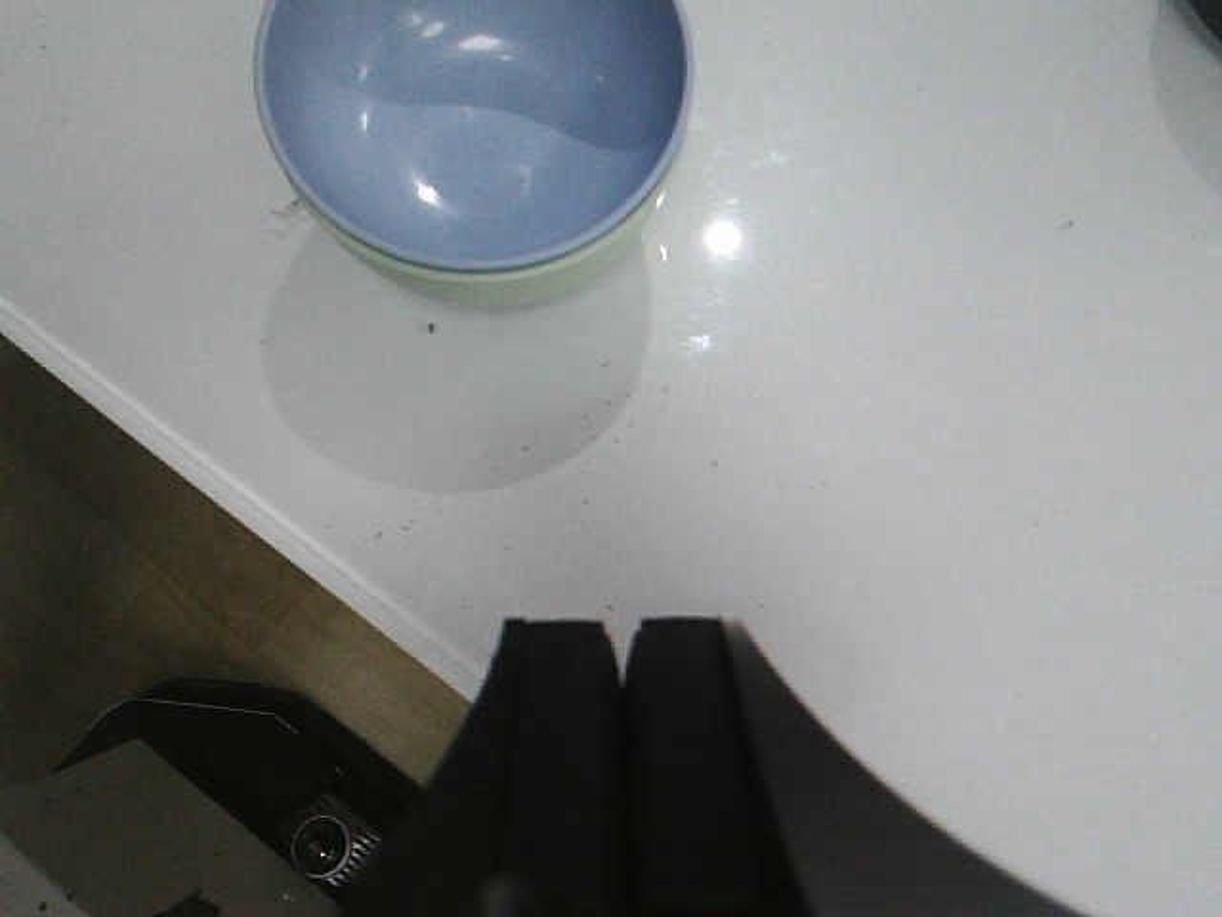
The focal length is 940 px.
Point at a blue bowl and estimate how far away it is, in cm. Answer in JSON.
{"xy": [464, 134], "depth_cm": 35.6}
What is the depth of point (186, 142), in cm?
37.3
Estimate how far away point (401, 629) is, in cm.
30.8
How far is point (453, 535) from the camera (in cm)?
31.8
